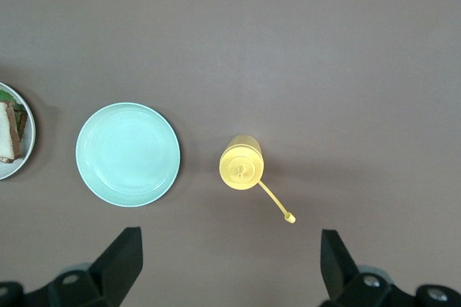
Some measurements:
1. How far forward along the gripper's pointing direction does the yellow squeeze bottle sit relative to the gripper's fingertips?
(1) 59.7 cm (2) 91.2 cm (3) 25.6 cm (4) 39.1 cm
(3) 25.6 cm
